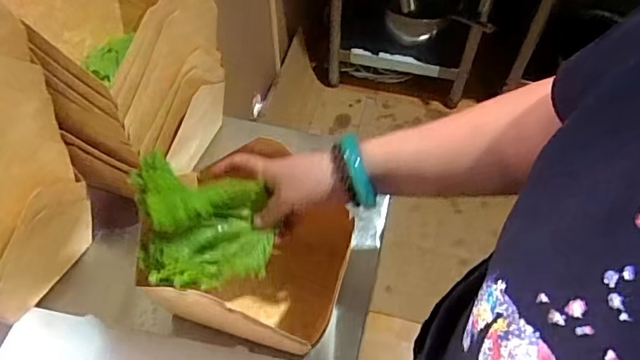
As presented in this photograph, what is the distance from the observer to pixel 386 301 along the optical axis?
1.415 m

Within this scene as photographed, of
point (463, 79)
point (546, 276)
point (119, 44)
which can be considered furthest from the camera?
point (463, 79)

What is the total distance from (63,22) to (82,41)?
3.3 centimetres

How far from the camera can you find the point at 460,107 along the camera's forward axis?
177.6cm

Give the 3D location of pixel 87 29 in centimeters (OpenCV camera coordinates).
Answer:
(-28.3, -18.3, 61.9)

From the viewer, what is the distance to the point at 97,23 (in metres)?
0.629

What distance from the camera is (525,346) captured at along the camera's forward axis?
0.807 ft

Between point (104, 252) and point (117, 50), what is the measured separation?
0.252 metres

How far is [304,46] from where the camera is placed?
186.2 centimetres

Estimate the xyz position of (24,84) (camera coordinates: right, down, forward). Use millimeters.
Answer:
(-260, -84, 447)

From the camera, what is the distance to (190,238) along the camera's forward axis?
473mm

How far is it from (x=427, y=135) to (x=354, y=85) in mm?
1506

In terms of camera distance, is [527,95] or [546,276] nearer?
[546,276]

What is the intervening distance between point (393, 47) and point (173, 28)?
4.079 ft

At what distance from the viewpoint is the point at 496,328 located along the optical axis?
10.58 inches

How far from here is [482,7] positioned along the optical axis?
140.3cm

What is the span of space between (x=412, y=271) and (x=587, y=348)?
1233mm

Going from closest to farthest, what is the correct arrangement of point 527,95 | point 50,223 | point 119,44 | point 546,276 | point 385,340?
point 546,276 → point 527,95 → point 50,223 → point 119,44 → point 385,340

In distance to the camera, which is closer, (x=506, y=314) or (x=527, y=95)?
(x=506, y=314)

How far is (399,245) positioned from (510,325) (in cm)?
116.7

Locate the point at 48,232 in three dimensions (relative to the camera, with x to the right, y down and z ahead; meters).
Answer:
(-0.269, 0.052, 0.503)

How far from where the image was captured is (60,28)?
58.3 cm

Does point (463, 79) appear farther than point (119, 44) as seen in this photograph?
Yes
